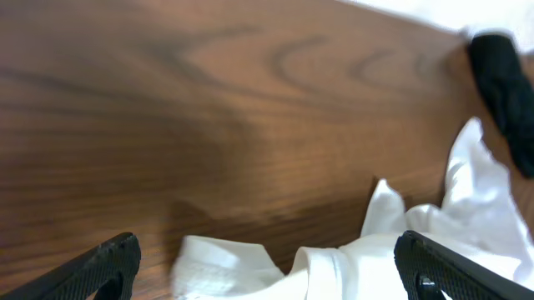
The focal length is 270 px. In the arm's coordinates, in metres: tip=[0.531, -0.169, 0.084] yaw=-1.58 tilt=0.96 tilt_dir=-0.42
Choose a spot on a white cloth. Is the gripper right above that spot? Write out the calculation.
White cloth: pixel (223, 269)
Spot straight below the gripper: (203, 251)
Error right in the image: about 0.012 m
Error up in the image: about -0.009 m
Image right, in the arm's axes = (cos(yaw), sin(yaw)) = (cos(-1.58), sin(-1.58)) = (-0.009, -1.000)
Image up, in the arm's axes = (-sin(yaw), cos(yaw)) = (1.000, -0.009)
Move = error right * image right + error up * image up = 0.012 * (-0.009, -1.000) + (-0.009) * (1.000, -0.009) = (-0.009, -0.012) m
Goal = tip + move = (0.531, -0.169) + (-0.009, -0.012) = (0.522, -0.181) m
Length of the move = sqrt((-0.009)^2 + (-0.012)^2) = 0.015 m
Lined up (within 0.02 m)? 0.015 < 0.02, so yes
